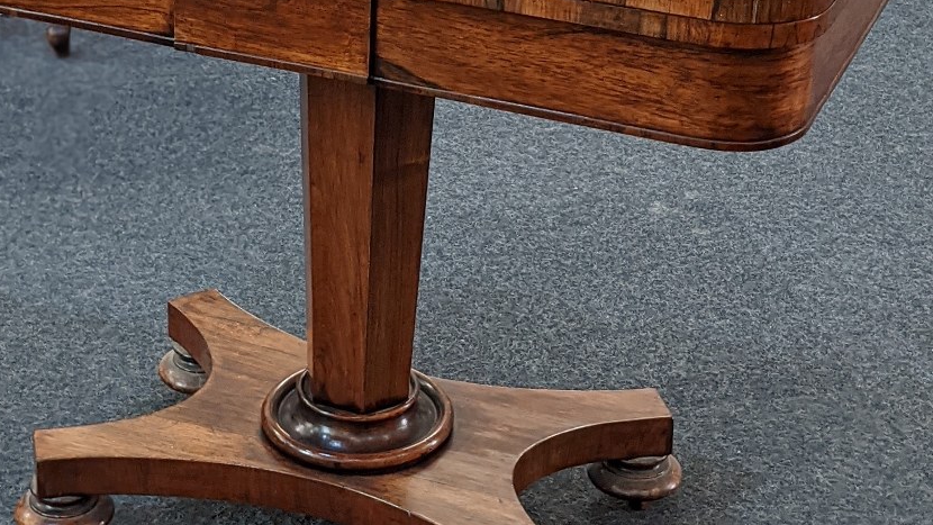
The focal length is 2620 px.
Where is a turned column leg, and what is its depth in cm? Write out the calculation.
Pixel: (360, 286)
Edges: (356, 468), (363, 83)
Size in pixels = √((363 - 356)² + (468 - 83)²) = 385 px
Real size ≈ 35.5 cm
Depth = focal length × real size / size in pixels = 2620 × 35.5 / 385 = 241.6 cm
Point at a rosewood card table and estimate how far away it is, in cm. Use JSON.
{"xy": [373, 42], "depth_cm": 213.9}
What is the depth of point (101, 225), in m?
3.09
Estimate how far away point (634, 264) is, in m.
3.02
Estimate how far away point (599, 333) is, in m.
2.88
